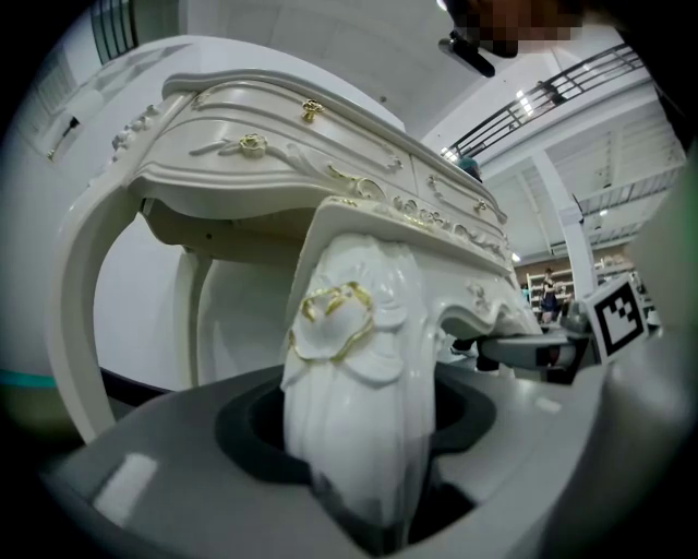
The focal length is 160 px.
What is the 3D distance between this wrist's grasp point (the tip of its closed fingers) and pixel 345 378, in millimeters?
48

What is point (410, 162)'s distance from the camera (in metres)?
0.264

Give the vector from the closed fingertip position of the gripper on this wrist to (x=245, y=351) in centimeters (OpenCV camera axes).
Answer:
(-33.4, 16.8, 32.2)

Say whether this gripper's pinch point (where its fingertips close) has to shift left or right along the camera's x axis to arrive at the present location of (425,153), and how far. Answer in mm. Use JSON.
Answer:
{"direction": "right", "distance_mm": 144}

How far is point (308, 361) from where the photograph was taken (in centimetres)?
7.1

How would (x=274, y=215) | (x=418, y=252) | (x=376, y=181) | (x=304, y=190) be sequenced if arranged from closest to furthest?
(x=418, y=252), (x=304, y=190), (x=376, y=181), (x=274, y=215)

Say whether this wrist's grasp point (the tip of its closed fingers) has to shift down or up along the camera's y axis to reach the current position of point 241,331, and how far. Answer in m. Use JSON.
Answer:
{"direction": "down", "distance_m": 0.106}

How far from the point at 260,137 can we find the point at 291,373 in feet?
0.665

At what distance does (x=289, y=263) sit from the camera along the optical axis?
440mm

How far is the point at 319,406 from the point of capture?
6.0 centimetres

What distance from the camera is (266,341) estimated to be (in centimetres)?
46.5

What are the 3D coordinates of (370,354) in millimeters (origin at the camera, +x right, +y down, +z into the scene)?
(8, 33, 68)

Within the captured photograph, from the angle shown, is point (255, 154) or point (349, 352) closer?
point (349, 352)

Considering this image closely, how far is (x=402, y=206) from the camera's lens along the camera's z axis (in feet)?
0.700

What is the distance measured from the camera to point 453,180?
1.021 ft

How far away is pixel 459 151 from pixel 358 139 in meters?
3.924

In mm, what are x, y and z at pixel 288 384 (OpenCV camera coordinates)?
(-31, 51, 69)

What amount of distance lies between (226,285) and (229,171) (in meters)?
0.440

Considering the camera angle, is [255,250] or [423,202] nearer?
[423,202]

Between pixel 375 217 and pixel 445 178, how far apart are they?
0.338 metres

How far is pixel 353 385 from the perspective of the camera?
63 millimetres

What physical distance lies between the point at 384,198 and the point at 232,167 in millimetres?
172

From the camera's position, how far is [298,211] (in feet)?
1.073

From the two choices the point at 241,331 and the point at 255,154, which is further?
the point at 241,331

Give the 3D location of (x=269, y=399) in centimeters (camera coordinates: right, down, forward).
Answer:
(-3.9, 5.7, 6.4)

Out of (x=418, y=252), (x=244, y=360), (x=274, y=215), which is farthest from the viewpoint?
(x=244, y=360)
